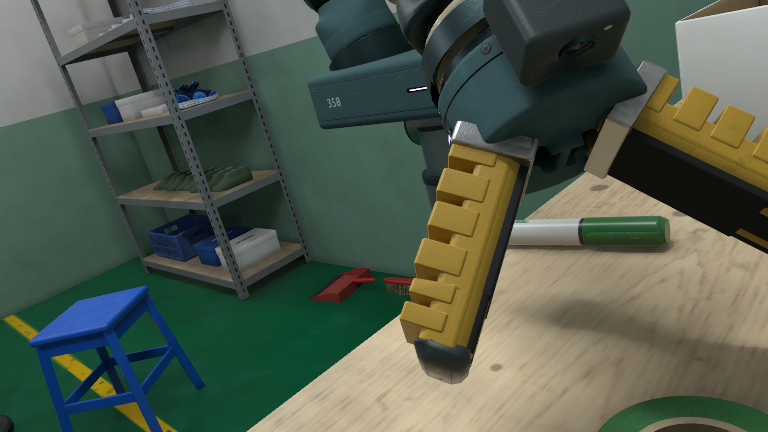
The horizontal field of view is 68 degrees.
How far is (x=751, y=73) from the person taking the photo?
1.135ft

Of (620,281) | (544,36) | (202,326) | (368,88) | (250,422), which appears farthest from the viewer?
(202,326)

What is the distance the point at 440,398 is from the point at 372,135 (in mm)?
2166

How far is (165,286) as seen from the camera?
334.8 cm

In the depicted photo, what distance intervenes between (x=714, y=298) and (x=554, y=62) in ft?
0.563

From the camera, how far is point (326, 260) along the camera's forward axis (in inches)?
118.51

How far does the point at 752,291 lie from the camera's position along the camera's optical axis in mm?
273

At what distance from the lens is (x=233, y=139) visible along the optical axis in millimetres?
3166

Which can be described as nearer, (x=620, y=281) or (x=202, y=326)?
(x=620, y=281)

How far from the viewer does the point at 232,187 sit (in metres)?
2.831

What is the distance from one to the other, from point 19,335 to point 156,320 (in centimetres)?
175.2

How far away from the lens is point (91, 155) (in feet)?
12.763

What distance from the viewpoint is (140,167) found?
4.120 m

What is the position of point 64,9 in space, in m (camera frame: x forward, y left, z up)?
(3.741, 2.081, 1.345)

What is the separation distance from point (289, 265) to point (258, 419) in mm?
1339

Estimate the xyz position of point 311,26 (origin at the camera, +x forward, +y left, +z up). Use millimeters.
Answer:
(2374, 300, 783)

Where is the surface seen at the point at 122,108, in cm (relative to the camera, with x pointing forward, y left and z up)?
(313.2, 142.6, 58.6)

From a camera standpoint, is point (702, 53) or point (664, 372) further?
point (702, 53)

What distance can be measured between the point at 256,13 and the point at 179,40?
0.777 meters

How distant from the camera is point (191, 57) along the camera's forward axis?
312.6cm

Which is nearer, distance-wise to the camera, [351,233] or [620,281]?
[620,281]

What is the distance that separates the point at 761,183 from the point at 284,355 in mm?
2161

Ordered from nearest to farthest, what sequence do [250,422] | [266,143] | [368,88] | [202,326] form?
1. [368,88]
2. [250,422]
3. [202,326]
4. [266,143]
